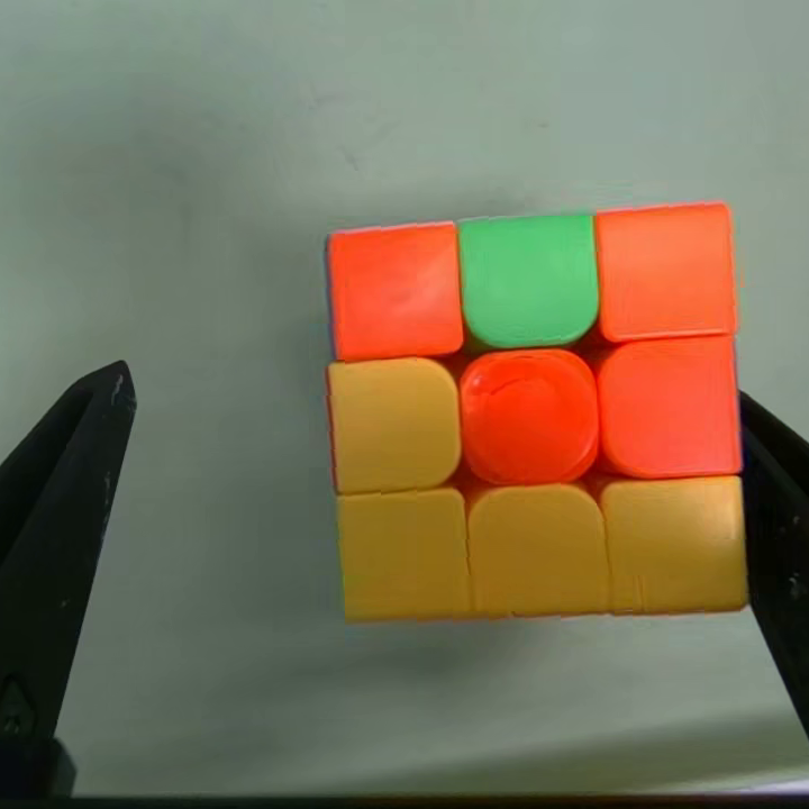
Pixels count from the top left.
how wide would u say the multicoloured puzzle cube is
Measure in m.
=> 0.054 m.
